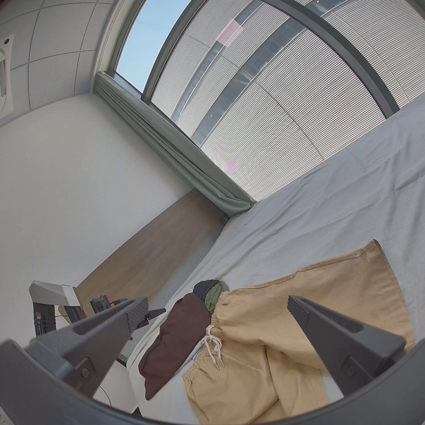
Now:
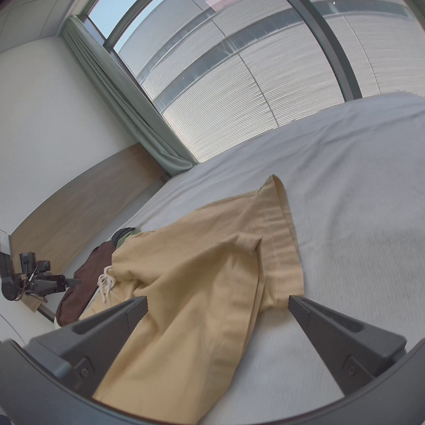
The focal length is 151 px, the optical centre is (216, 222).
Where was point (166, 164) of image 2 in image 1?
[225, 207]
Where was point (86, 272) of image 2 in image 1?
[176, 327]
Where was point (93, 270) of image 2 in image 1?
[185, 325]
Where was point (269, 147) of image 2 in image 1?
[339, 189]
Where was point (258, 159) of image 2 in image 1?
[335, 206]
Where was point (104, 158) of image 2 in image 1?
[165, 207]
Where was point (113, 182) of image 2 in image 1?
[178, 229]
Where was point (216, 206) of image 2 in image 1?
[323, 269]
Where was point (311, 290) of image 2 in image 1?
[416, 335]
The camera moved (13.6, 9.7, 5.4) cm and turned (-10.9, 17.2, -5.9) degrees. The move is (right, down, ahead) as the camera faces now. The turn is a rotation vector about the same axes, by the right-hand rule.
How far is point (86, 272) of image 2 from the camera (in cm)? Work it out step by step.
In image 1: (176, 327)
Lens distortion: too large to triangulate
Estimated depth ≈ 41.9 cm
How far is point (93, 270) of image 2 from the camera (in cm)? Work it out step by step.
In image 1: (185, 325)
Lens distortion: too large to triangulate
Estimated depth ≈ 42.2 cm
